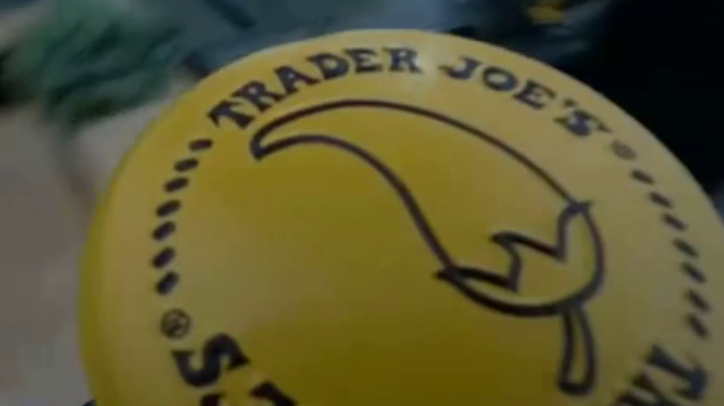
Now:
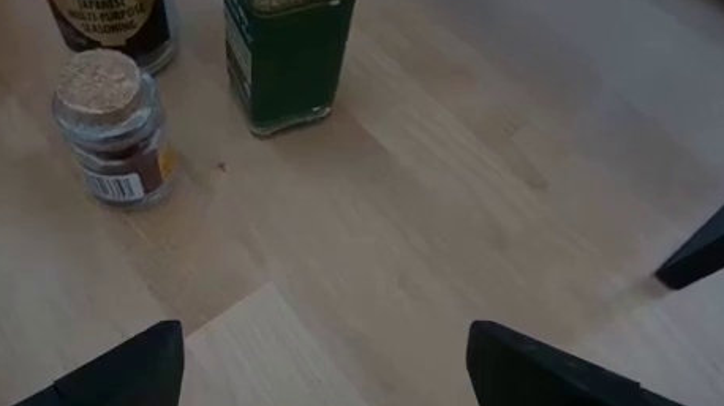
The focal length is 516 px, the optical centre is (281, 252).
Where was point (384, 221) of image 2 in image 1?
out of view
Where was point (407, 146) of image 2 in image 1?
out of view
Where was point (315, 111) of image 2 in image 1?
out of view
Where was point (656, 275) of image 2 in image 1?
out of view
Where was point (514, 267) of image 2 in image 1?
out of view
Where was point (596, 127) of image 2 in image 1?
out of view
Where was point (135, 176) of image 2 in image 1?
out of view
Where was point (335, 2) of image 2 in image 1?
out of view
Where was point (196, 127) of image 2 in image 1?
out of view
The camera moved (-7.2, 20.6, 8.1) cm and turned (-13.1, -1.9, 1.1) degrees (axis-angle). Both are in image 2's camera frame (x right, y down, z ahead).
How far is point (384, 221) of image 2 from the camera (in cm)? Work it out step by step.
Match in image 1: out of view, so can't triangulate
Depth ≈ 23.5 cm
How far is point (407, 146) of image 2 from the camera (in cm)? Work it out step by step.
Match in image 1: out of view, so can't triangulate
Depth ≈ 25.5 cm
